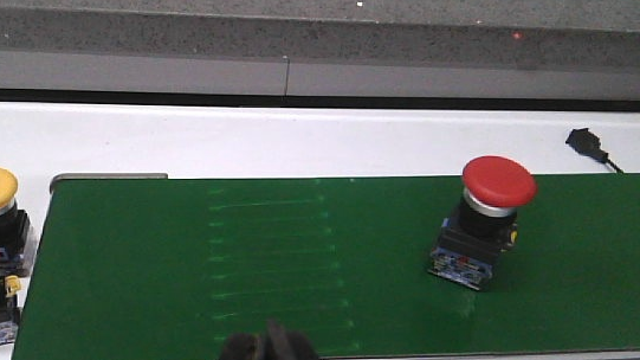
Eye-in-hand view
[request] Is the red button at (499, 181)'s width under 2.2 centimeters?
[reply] no
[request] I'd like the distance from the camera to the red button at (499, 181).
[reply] 32.0 centimeters
